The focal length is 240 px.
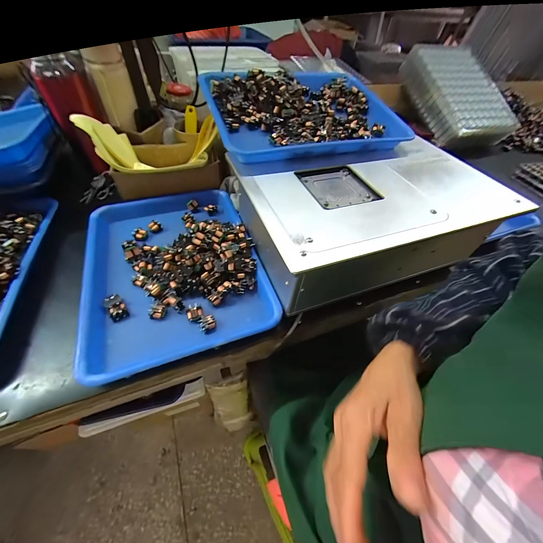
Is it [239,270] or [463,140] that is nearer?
[239,270]

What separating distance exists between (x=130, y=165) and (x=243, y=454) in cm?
91.2

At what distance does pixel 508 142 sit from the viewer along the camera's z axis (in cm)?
81.7

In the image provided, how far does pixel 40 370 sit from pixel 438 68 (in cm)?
117.2

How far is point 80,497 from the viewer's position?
0.729 meters

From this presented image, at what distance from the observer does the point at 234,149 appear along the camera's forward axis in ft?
1.107

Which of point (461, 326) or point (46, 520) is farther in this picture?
point (46, 520)

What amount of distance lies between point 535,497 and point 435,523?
0.065 meters

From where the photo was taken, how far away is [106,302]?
0.334 metres

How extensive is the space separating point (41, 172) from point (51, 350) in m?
0.350

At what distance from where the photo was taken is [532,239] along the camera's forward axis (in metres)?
0.244

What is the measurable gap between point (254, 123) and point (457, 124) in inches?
25.75

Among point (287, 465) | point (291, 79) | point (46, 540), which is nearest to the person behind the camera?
point (287, 465)

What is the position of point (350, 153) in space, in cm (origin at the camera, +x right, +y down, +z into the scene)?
(13.3, -19.9, 40.7)

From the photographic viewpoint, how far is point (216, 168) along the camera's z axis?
1.577 feet

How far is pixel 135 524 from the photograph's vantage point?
0.698 m

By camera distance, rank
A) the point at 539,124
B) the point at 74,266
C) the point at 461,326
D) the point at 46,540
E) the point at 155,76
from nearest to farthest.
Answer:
the point at 461,326 → the point at 74,266 → the point at 155,76 → the point at 46,540 → the point at 539,124

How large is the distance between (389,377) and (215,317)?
230mm

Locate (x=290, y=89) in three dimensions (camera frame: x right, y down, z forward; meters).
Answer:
(0.033, -0.318, 0.423)

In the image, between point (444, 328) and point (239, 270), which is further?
point (239, 270)

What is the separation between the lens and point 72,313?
13.37 inches

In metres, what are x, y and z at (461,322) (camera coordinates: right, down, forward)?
(0.167, 0.045, 0.212)

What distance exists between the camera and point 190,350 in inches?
11.48
